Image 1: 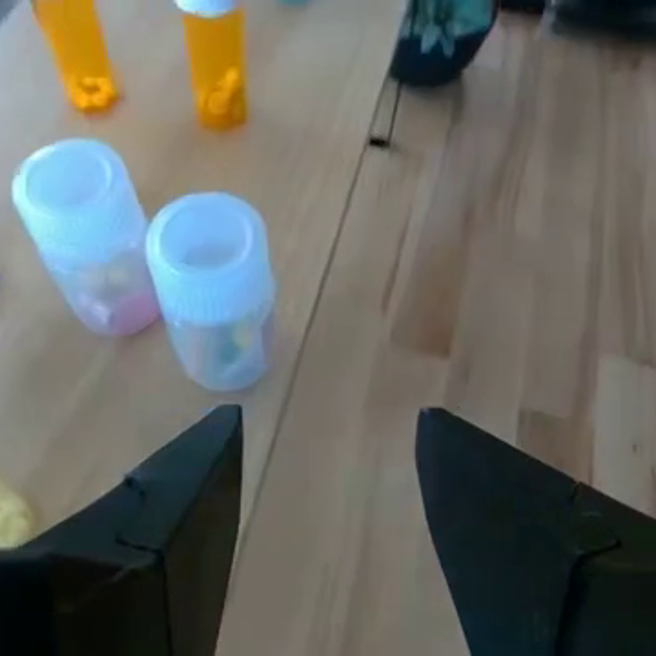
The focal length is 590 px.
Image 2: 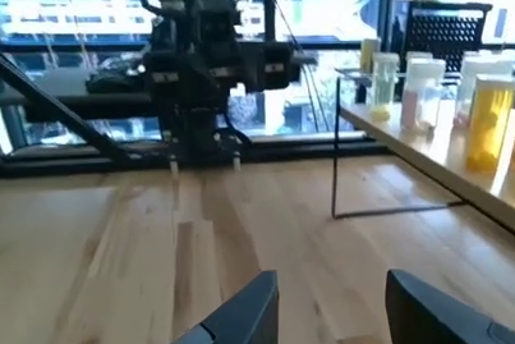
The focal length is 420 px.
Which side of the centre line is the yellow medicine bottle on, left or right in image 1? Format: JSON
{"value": "left"}
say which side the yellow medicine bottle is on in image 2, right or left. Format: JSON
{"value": "right"}
